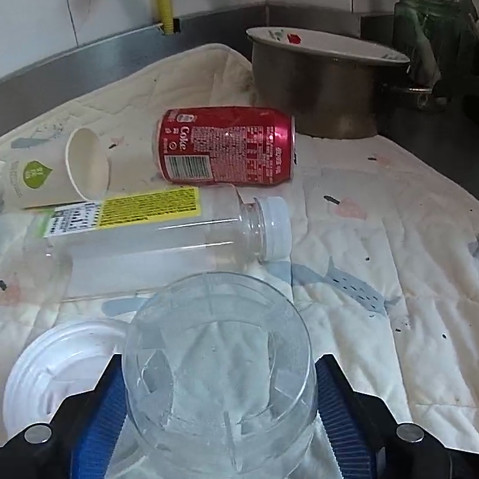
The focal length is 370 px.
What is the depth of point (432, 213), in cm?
27.0
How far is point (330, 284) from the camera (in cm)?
23.1
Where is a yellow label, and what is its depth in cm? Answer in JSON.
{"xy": [168, 204], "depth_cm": 21.6}
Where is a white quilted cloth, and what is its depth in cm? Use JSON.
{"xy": [435, 308], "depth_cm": 20.8}
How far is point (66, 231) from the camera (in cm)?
20.6
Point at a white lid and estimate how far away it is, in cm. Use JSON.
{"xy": [276, 220], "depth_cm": 21.9}
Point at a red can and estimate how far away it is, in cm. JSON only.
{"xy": [246, 146], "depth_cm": 27.1}
